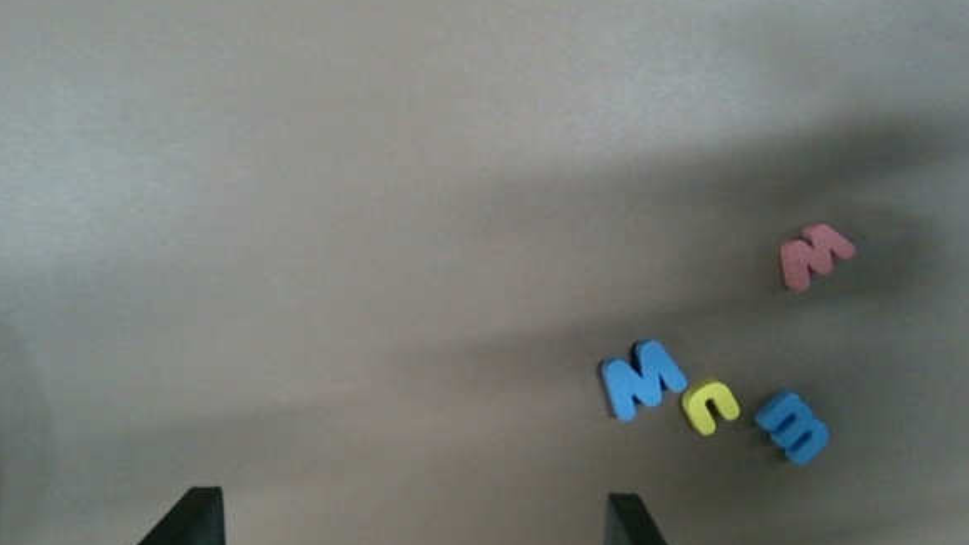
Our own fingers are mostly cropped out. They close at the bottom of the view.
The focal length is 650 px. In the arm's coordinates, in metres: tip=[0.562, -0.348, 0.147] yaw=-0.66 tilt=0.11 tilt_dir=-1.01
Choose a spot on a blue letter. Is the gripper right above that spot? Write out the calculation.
Blue letter: pixel (639, 380)
Where the gripper would land: (404, 369)
Error right in the picture ≈ 0.116 m
Error up in the picture ≈ -0.009 m
Picture right, in the arm's axes = (cos(yaw), sin(yaw)) = (cos(-0.66), sin(-0.66)) = (0.790, -0.613)
Picture up, in the arm's axes = (-sin(yaw), cos(yaw)) = (0.613, 0.790)
Move = error right * picture right + error up * picture up = 0.116 * (0.790, -0.613) + (-0.009) * (0.613, 0.790) = (0.086, -0.078) m
Goal = tip + move = (0.562, -0.348) + (0.086, -0.078) = (0.648, -0.426) m
Length of the move = sqrt(0.086^2 + (-0.078)^2) = 0.116 m
Lined up (within 0.02 m)? 0.116 >= 0.02, so no
